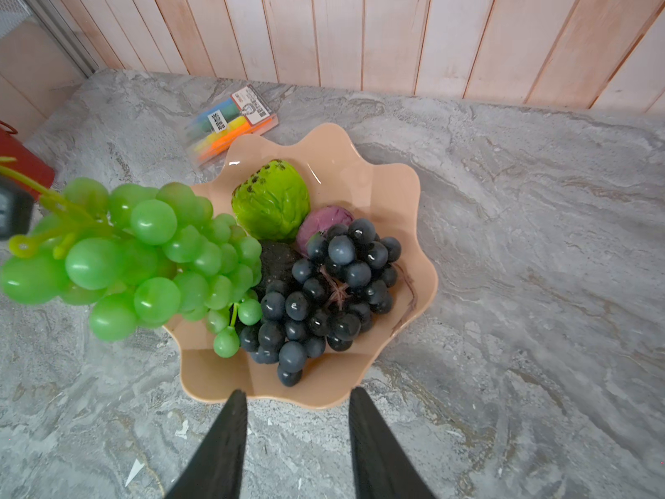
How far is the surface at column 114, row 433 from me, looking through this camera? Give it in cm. 23.4 centimeters
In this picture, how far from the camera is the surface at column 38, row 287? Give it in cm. 8.5 centimeters
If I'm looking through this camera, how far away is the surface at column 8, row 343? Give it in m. 0.279 meters
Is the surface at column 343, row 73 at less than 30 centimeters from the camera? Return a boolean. false
